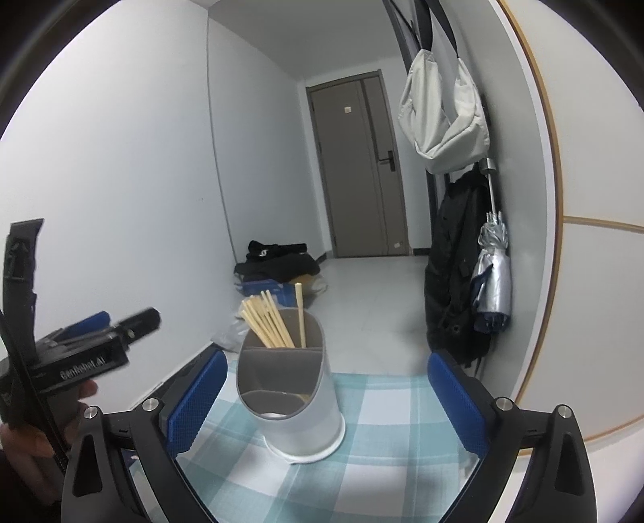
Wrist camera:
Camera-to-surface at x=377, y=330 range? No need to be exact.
around 130 cm
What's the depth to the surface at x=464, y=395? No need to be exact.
around 7 cm
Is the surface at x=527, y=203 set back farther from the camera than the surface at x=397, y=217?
nope
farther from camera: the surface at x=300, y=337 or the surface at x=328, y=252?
the surface at x=328, y=252
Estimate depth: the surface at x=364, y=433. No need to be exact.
around 29 cm
